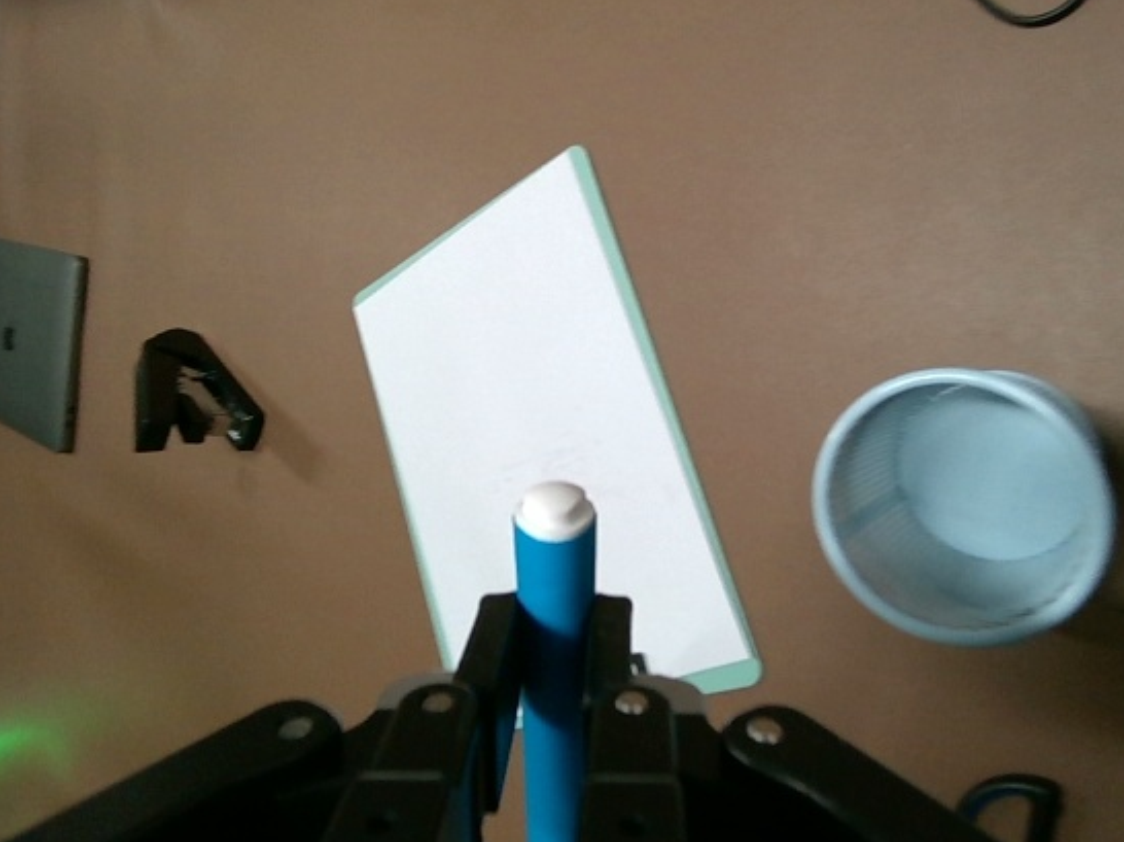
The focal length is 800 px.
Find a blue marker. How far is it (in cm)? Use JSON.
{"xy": [554, 517], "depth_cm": 14.3}
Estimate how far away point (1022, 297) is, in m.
0.330
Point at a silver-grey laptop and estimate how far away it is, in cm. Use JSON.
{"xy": [23, 291], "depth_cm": 88.8}
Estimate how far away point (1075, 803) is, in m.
0.317
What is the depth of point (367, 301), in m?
0.568
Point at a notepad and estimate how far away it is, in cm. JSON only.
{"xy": [513, 363], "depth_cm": 48.7}
